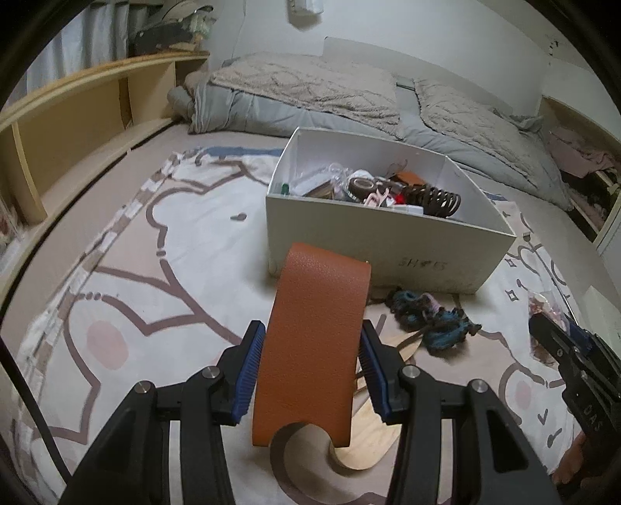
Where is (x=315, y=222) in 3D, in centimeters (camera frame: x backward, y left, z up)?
(-22.3, -0.7, 4.1)

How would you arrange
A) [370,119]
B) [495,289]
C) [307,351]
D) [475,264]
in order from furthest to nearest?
[370,119] → [495,289] → [475,264] → [307,351]

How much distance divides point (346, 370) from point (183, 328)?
0.606ft

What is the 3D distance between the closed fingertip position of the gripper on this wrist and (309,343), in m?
0.028

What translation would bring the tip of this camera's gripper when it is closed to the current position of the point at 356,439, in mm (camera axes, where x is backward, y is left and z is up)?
(-16, -37, -99)

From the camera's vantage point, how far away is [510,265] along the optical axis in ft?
1.129

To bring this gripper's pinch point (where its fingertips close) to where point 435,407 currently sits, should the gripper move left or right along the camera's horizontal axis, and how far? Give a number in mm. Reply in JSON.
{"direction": "right", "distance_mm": 39}

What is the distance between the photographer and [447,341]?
209 mm

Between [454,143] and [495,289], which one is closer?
[495,289]

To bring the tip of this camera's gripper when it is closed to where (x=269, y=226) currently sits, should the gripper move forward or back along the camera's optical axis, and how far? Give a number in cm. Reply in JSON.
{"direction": "forward", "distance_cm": 10.1}

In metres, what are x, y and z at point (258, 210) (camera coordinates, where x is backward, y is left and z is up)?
(-0.370, 0.080, 0.089)

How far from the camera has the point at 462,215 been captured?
336mm

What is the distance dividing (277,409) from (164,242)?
28.2 centimetres

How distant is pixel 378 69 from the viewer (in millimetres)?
736

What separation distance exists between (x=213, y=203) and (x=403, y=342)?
1.130 ft

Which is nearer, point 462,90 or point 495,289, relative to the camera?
point 495,289

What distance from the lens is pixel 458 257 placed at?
0.239 m

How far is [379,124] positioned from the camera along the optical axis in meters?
0.664

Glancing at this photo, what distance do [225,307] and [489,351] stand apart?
321 millimetres

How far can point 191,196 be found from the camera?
0.367 meters

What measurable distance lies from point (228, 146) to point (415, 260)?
1.704ft

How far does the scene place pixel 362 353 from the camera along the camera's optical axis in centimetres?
10.0

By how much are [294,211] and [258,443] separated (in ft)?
0.606

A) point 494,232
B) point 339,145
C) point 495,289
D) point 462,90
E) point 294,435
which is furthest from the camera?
point 462,90

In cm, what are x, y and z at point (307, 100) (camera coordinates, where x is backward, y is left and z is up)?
(-63.4, 0.2, 53.4)

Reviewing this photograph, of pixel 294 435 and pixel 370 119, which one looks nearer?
pixel 294 435

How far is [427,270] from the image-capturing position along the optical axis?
0.259 meters
